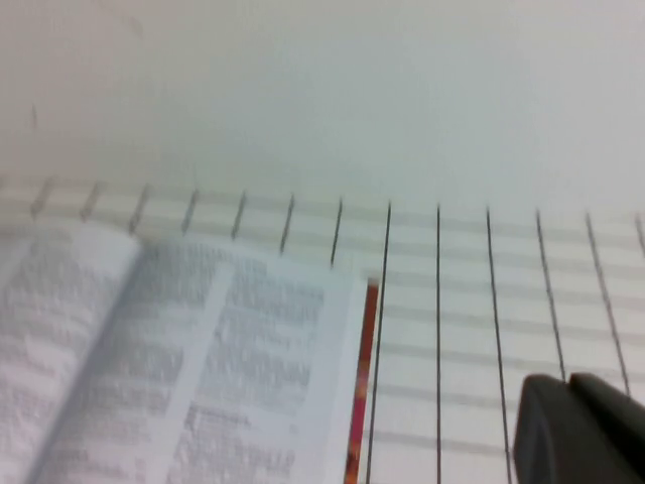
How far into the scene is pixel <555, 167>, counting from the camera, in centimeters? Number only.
55.3

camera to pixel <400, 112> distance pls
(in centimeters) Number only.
51.6

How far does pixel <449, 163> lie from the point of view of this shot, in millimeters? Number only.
559

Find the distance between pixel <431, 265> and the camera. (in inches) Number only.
22.3

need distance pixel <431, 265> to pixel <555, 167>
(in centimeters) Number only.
14.0

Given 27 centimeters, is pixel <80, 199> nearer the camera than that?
No

